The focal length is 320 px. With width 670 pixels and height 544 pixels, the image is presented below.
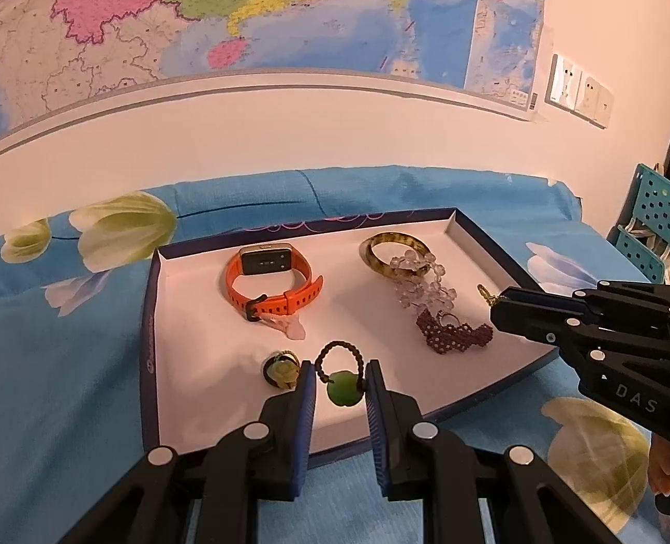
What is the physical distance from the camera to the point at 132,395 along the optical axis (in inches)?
6.25

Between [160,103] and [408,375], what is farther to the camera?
[160,103]

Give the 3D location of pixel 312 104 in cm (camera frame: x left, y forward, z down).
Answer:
(2.3, 29.5, -17.3)

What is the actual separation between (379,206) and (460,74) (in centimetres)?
20.2

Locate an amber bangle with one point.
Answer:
(390, 250)

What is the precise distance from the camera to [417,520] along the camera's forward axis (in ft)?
0.401

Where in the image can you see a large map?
(233, 24)

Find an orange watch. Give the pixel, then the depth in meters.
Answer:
(270, 278), 0.252 meters

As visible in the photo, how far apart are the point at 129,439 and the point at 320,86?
13.28 inches

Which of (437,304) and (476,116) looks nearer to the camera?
(437,304)

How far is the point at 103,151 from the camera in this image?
0.791 feet

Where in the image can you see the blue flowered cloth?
[51, 396]

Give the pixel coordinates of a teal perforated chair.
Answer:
(657, 225)

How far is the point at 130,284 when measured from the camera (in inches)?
9.17

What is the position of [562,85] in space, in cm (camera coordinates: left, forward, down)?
(-36.6, 35.1, -31.1)

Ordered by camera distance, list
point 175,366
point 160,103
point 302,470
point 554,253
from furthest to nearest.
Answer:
point 554,253, point 160,103, point 175,366, point 302,470

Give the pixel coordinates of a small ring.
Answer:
(280,370)

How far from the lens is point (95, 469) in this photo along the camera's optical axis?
11.5 centimetres

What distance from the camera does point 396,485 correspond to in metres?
0.062

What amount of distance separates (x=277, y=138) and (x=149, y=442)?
11.43 inches

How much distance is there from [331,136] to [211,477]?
0.330 metres

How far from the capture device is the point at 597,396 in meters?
0.088

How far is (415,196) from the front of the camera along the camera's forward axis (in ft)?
1.230
